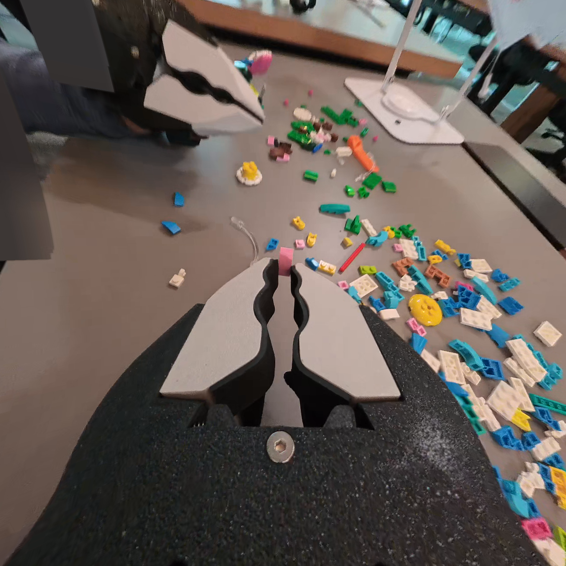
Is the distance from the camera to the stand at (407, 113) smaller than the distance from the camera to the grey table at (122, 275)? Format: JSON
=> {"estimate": false}
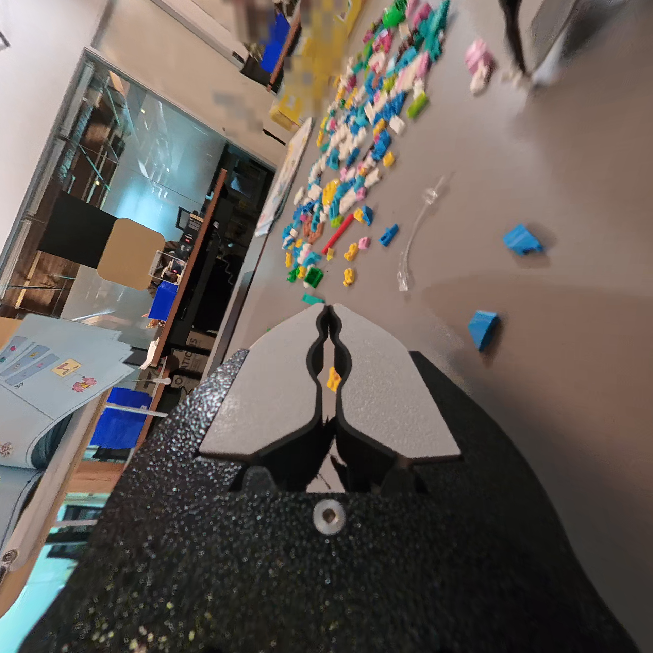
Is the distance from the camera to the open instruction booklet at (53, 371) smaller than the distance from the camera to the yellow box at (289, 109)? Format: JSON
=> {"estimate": true}
